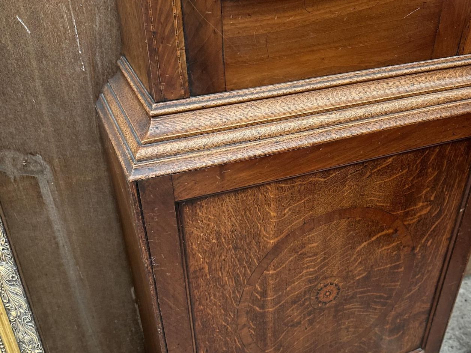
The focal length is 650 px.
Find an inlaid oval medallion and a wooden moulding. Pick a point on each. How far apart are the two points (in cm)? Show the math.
Inlaid oval medallion: pixel (325, 285), depth: about 96.8 cm
Wooden moulding: pixel (288, 113), depth: about 79.3 cm
Offset in the image plane: about 22.5 cm
Depth offset = 96.8 - 79.3 = 17.5 cm
Straight-line distance = sqrt(offset in the image plane^2 + depth offset^2) = sqrt(22.5^2 + 17.5^2) = 28.5 cm
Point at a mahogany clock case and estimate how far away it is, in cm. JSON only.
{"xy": [300, 238], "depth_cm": 89.2}
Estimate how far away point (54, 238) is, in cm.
106.9
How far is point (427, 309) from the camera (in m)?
1.117
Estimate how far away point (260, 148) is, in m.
0.778
